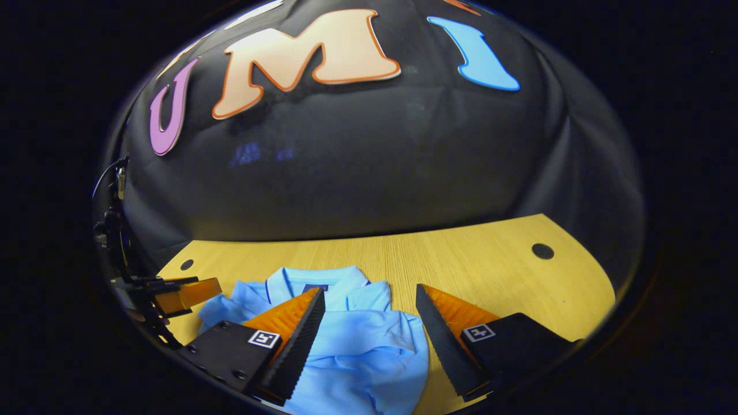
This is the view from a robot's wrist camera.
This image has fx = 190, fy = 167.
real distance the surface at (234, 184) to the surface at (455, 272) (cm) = 45.6
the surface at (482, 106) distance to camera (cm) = 24.5
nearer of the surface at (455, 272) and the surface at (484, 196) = surface at (455, 272)
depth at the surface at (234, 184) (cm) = 30.6
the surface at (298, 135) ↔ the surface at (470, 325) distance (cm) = 34.4
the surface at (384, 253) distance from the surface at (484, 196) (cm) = 25.6
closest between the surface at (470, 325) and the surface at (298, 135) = surface at (470, 325)
